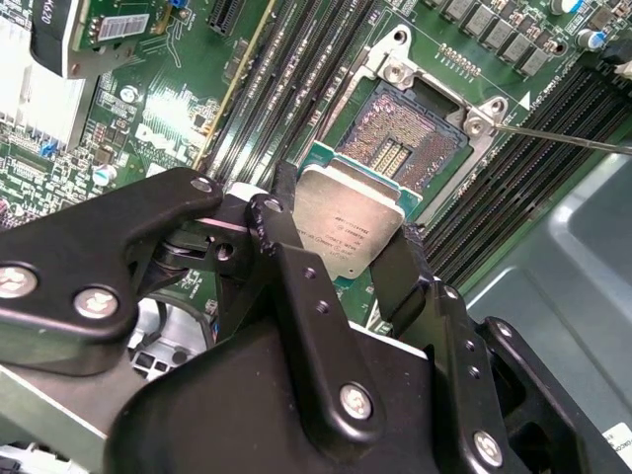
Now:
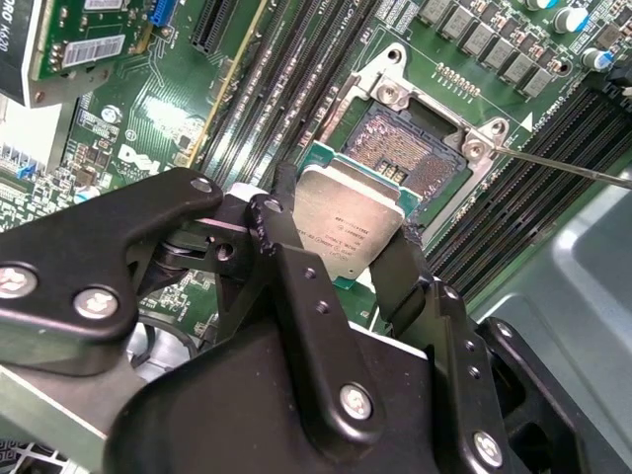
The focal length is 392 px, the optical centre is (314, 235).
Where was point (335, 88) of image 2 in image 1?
[343, 68]
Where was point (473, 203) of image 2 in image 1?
[474, 180]
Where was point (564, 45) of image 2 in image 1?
[560, 26]
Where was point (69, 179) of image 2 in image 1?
[87, 158]
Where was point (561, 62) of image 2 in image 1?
[557, 43]
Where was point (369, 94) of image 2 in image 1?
[376, 73]
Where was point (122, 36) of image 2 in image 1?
[147, 15]
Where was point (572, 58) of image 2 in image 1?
[567, 39]
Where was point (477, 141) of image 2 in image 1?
[478, 119]
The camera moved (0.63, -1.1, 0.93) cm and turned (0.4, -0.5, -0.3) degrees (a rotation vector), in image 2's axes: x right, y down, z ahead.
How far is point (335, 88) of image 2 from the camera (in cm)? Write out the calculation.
Match in image 1: (343, 68)
Lens distortion: small
Corrected for the turn = (343, 68) rotated by (-0.4, 0.5, 0.3) degrees = (347, 71)
Shift in y = 71 − 88 = -17 px
Pixels from centre = 71 − 235 = -164 px
Depth = (focal length × move down − pixels from centre × move ahead) / shift = (392 × (-1.1) − (-164) × 0.93) / (-17) = (-431.2 − (-152.52)) / (-17) = -278.68 / (-17) = 16.4 cm
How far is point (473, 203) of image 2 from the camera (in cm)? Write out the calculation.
Match in image 1: (474, 180)
Lens distortion: small
Corrected for the turn = (474, 180) rotated by (-0.4, 0.5, 0.3) degrees = (478, 183)
Shift in y = 183 − 203 = -20 px
Pixels from centre = 183 − 235 = -52 px
Depth = (focal length × move down − pixels from centre × move ahead) / shift = (392 × (-1.1) − (-52) × 0.93) / (-20) = (-431.2 − (-48.36)) / (-20) = -382.84 / (-20) = 19.1 cm
